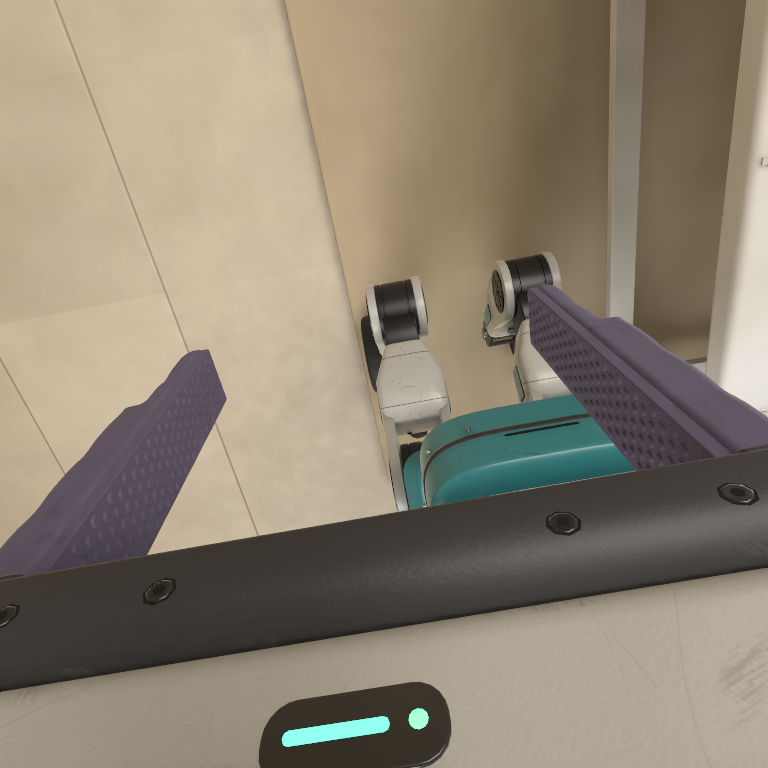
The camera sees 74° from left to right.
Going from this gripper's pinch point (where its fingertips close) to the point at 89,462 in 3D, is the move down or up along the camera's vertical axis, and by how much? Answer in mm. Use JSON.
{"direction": "down", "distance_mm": 37}

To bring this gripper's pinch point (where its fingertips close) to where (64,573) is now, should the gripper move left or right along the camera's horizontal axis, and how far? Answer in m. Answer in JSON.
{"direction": "left", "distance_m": 0.046}

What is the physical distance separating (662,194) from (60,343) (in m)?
1.658

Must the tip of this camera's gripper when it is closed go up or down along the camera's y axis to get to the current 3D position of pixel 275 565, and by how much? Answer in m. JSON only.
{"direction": "down", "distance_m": 0.042}

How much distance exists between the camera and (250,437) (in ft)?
5.169

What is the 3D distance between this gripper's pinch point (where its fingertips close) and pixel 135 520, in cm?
10.9

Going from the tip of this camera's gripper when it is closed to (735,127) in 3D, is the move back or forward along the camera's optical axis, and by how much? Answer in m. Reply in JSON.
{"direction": "forward", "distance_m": 0.394}

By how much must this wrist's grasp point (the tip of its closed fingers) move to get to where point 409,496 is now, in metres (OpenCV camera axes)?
(0.046, 0.195, 0.603)

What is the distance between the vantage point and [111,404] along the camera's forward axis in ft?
4.942

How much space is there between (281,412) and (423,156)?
2.686 feet

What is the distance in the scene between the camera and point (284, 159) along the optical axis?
1.237 m

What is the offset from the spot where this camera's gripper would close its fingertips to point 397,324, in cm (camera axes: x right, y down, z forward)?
(3.1, -9.7, 75.0)

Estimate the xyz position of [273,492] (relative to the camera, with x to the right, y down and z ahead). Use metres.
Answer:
(-0.364, 0.357, 1.671)

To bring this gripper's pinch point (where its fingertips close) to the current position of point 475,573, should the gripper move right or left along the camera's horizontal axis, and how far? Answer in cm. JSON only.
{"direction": "right", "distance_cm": 1.7}

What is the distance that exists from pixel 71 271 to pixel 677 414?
1541 millimetres

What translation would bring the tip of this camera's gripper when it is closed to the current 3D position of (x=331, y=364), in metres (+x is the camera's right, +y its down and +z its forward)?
(-0.148, -0.041, 1.271)

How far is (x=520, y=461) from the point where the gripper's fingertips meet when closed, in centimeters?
36.0

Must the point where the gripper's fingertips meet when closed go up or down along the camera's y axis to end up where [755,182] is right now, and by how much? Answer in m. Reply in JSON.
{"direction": "up", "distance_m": 0.221}

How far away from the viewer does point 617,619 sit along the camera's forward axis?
0.056 meters

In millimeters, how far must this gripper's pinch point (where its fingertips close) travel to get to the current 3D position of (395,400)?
681
